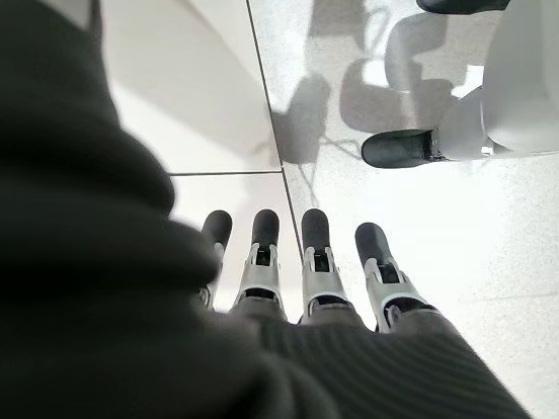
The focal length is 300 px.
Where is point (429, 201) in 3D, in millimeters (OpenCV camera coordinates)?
(272, -13, 566)

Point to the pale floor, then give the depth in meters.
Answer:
(529, 233), 0.530 meters

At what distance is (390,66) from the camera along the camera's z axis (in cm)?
57.4

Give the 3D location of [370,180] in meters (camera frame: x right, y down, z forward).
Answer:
(0.173, -0.055, 0.590)

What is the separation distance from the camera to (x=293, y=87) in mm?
619

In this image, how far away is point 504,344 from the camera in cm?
54.5

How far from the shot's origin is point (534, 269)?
1.740ft

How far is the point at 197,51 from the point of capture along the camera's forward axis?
0.365m

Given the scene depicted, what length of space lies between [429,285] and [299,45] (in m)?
0.528

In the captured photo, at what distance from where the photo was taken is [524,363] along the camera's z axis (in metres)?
0.537

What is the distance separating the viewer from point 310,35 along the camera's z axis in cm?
60.6

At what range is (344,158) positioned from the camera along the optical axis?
1.967ft

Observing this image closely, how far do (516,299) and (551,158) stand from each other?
9.48 inches

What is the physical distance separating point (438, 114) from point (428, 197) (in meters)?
0.147

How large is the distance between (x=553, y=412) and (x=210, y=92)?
2.495 feet
